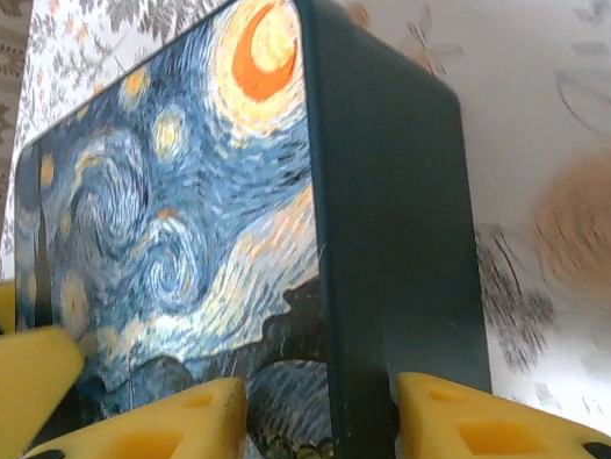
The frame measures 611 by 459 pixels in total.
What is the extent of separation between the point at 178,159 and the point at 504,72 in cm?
9.8

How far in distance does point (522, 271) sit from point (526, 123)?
0.043 metres

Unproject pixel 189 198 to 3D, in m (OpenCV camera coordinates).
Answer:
(-0.027, -0.007, 0.108)

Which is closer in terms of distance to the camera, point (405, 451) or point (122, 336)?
point (405, 451)

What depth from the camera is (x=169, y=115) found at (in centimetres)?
11.4

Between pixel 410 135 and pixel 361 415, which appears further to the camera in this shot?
pixel 410 135

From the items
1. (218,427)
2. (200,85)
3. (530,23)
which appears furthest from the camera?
(530,23)

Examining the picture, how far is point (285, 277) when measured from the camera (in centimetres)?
8.7

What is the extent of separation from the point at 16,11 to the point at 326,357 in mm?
585

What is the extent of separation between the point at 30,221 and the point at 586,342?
0.643 feet

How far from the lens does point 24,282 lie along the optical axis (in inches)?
7.33

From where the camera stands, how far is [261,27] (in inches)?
3.64

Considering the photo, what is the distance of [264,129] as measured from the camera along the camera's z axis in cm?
9.2

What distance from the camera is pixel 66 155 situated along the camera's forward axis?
0.157 metres

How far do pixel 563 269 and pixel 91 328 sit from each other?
141 millimetres

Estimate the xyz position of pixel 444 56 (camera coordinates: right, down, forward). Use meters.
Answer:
(0.046, -0.057, 0.146)

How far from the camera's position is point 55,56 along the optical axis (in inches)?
15.08

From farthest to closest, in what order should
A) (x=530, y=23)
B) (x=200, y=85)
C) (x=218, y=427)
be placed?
(x=530, y=23) > (x=200, y=85) > (x=218, y=427)

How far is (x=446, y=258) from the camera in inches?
4.66

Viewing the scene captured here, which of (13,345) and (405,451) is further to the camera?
(13,345)

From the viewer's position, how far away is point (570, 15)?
12.2 cm

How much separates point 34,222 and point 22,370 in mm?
75

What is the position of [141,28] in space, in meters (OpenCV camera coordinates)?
(-0.104, -0.127, 0.285)
